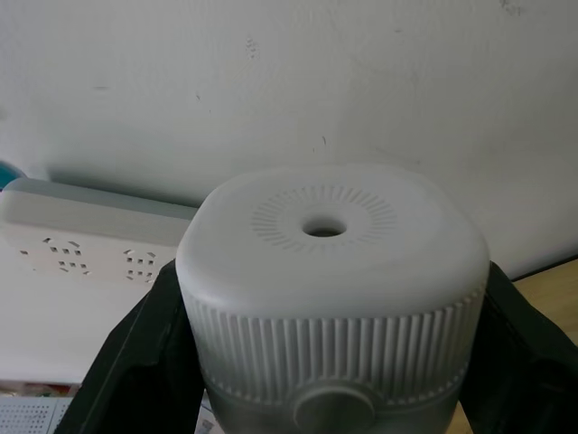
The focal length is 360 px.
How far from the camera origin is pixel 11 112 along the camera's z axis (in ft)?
0.494

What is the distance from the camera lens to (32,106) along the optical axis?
0.147 metres

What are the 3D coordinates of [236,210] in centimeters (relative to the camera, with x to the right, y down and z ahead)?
(-1.1, -0.2, 7.2)

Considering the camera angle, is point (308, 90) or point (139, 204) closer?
point (308, 90)

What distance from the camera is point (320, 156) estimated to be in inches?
6.62

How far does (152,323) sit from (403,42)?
11.4 cm

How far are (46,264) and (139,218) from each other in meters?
0.075

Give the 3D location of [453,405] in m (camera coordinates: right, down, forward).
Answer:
(0.032, 0.036, 0.069)

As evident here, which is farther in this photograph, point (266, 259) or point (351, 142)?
point (351, 142)

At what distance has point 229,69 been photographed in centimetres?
13.0

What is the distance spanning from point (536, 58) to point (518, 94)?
0.049 feet

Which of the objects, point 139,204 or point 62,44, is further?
point 139,204

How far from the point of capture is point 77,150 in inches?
6.73

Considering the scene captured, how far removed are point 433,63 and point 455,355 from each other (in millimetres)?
102

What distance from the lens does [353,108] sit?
0.469ft

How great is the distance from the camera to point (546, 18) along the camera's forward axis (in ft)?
0.355

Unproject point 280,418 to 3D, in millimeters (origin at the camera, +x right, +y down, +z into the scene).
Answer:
(-2, 35, 62)

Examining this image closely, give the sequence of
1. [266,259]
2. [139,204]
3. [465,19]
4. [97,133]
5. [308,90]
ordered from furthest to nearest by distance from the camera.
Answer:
[139,204]
[97,133]
[308,90]
[465,19]
[266,259]

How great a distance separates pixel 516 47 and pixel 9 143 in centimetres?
21.7

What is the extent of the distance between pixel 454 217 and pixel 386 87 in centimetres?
8.3

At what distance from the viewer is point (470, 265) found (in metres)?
0.058

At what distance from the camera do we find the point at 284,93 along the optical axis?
5.46 inches

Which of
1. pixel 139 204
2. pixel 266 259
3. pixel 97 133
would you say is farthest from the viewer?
pixel 139 204
